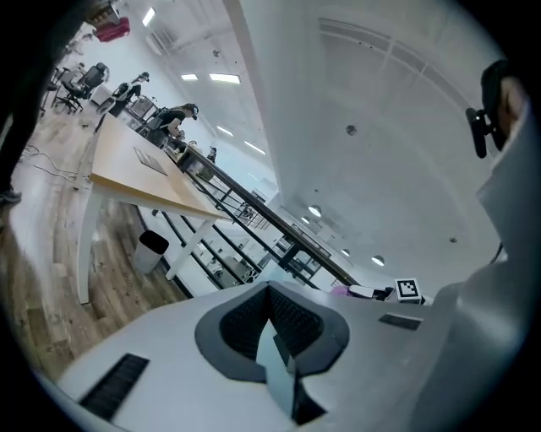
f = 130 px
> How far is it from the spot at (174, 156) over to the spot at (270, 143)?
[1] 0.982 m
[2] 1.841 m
2
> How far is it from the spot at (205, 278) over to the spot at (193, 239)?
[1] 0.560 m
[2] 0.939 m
1
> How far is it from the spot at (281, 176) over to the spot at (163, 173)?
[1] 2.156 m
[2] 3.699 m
2
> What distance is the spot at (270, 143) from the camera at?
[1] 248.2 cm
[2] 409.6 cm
1
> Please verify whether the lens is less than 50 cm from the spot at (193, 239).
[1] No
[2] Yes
1
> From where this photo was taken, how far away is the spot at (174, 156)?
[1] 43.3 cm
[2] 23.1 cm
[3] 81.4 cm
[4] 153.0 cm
4
